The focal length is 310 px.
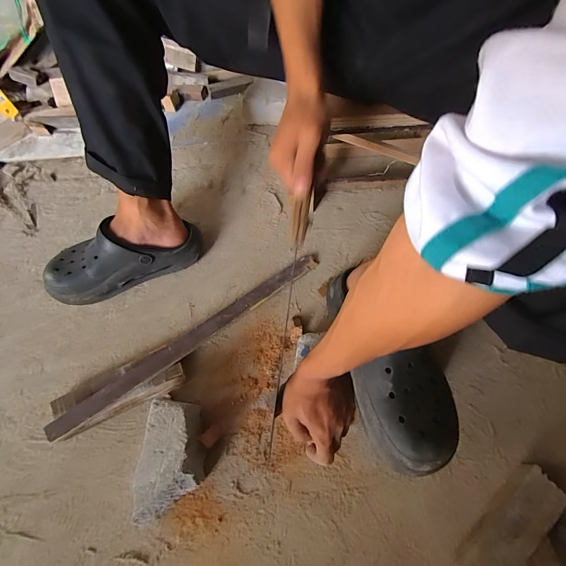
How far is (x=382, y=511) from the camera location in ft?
1.390

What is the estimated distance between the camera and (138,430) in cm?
48.8

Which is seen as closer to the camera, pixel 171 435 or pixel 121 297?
pixel 171 435

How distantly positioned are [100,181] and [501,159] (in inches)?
31.50

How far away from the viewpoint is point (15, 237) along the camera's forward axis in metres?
0.663

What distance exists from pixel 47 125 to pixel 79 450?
74.0 cm

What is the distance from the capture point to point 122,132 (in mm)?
467

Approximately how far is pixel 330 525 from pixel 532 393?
1.236 ft

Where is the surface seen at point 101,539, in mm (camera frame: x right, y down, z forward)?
(-254, 361, 428)

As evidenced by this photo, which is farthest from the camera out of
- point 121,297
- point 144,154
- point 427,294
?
point 121,297

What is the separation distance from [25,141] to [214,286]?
0.630 m

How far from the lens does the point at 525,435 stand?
17.96 inches

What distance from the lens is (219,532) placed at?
0.425m

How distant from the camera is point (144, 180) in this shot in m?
0.502

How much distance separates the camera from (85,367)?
1.749ft

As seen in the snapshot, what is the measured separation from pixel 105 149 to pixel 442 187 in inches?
20.38

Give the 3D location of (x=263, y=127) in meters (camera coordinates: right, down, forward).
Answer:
(-0.045, -0.370, 0.750)

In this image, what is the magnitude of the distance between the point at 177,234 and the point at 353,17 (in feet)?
1.313

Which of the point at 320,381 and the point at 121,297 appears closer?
the point at 320,381

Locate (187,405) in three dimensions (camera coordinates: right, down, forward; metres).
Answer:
(-0.138, 0.178, 0.445)

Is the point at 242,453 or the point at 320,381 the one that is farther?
the point at 242,453

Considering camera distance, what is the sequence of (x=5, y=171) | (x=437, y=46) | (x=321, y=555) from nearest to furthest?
(x=437, y=46)
(x=321, y=555)
(x=5, y=171)

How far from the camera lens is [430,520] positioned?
41.7cm
